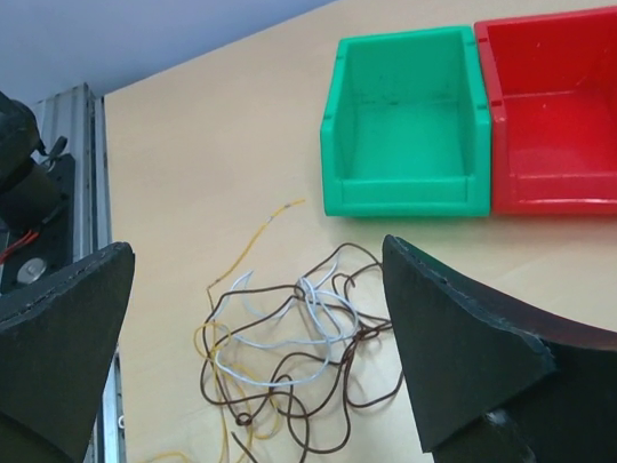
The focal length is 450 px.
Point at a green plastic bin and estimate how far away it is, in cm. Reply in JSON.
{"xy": [405, 128], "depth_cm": 43.7}
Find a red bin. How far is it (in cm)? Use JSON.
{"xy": [560, 69], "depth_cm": 39.7}
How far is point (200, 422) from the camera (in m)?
0.298
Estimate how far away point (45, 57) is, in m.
0.658
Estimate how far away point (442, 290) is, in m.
0.097
